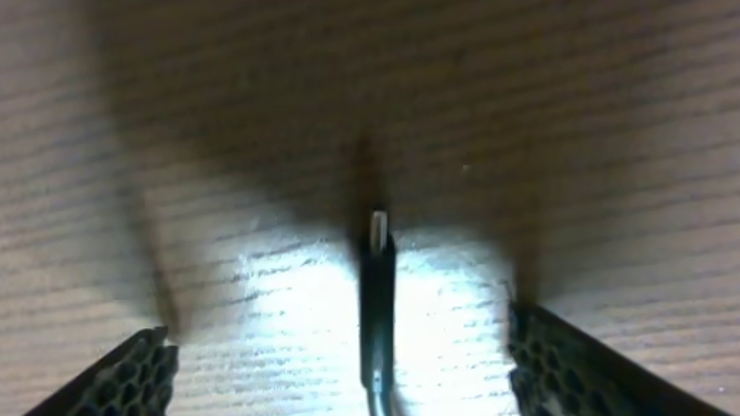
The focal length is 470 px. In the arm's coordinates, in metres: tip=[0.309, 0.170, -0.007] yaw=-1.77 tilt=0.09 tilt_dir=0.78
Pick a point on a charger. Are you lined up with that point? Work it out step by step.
Charger: at (375, 309)
Spot straight below the gripper: (324, 351)
Gap right in the image ≈ 0.010 m
Gap up in the image ≈ 0.013 m
Image right, in the arm's axes = (cos(yaw), sin(yaw)) = (cos(-1.77), sin(-1.77)) = (-0.198, -0.980)
Image up, in the arm's axes = (-sin(yaw), cos(yaw)) = (0.980, -0.198)
Move = gap right × image right + gap up × image up = 0.010 × (-0.198, -0.980) + 0.013 × (0.980, -0.198) = (0.011, -0.012) m
New position = tip + move = (0.309, 0.170) + (0.011, -0.012) = (0.320, 0.158) m
Distance to move = √(0.011² + (-0.012)²) = 0.016 m
Lined up (within 0.02 m)? 0.016 < 0.02, so yes
